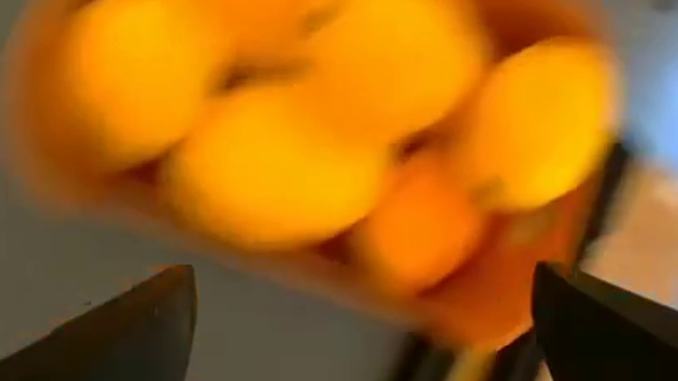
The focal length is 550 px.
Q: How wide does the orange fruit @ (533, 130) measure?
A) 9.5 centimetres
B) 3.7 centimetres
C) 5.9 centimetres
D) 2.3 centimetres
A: C
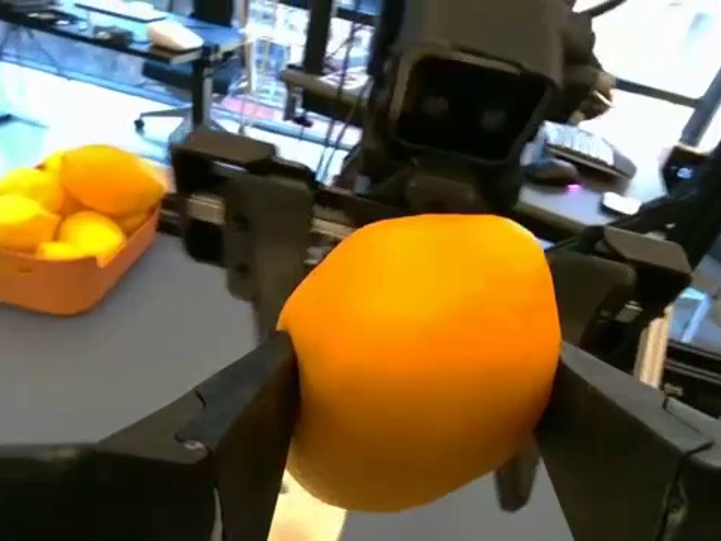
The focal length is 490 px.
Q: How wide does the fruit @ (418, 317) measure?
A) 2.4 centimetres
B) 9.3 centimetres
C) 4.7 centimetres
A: C
